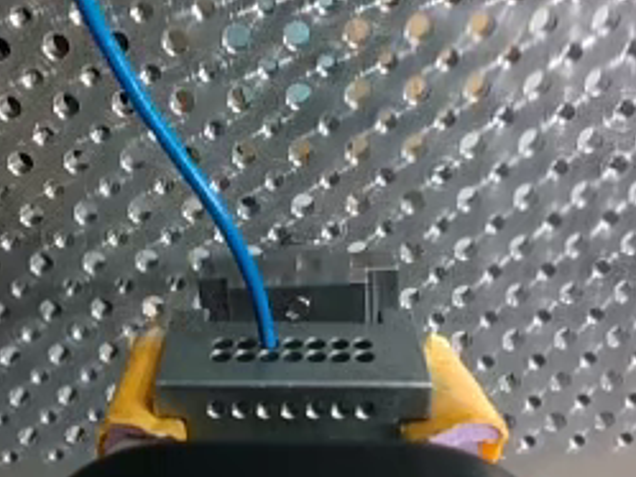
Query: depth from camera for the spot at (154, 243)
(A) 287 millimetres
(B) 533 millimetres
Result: (A)
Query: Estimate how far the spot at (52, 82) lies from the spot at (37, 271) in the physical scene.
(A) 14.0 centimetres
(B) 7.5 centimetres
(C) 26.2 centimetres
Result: (B)
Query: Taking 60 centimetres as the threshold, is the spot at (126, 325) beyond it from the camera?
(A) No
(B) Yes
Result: (A)
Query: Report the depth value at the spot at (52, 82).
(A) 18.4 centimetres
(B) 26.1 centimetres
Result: (B)
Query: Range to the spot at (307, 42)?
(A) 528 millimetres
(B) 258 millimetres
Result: (B)
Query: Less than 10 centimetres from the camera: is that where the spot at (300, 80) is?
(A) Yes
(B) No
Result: (B)
